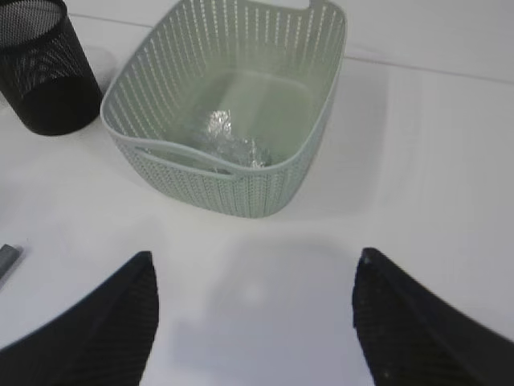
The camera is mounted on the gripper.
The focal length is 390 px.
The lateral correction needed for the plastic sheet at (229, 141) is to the left.
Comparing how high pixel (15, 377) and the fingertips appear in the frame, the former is lower.
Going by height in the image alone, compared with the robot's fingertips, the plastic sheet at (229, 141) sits higher.
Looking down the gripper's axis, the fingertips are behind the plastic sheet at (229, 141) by 202 millimeters.
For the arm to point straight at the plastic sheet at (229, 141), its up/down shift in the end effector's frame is 31 millimeters down.
